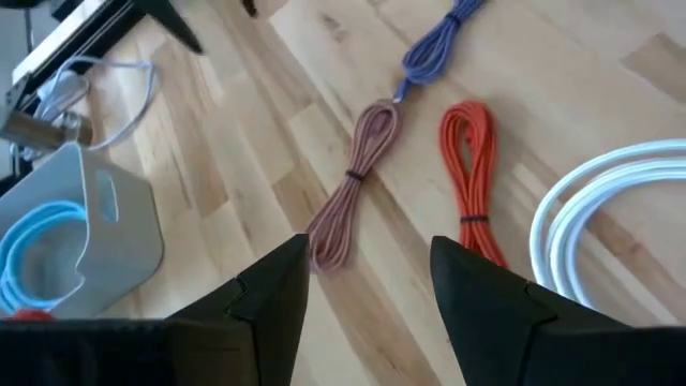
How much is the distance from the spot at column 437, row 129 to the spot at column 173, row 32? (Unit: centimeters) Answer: 19.5 centimeters.
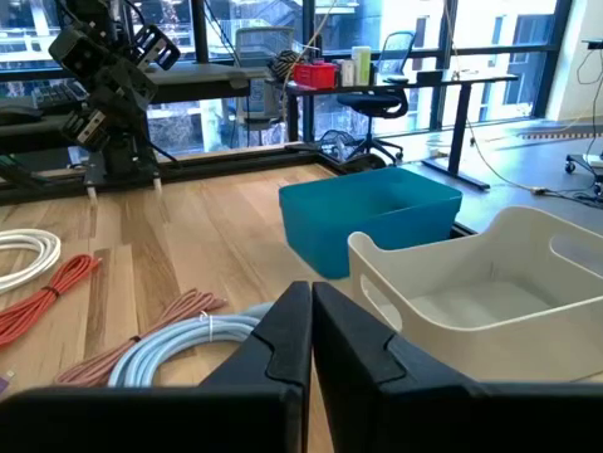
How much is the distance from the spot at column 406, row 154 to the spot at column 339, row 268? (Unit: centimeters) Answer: 374.7 centimeters.
